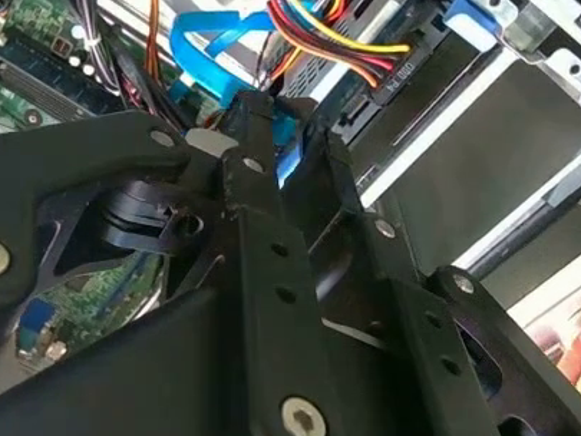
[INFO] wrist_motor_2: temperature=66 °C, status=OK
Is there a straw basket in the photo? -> No, there is no straw basket in the photo.
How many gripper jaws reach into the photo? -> There are two gripper jaws.
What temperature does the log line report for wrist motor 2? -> The log reports a temperature of 66 °C.
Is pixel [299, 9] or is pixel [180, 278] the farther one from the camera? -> Pixel [299, 9].
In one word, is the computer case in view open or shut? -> Open
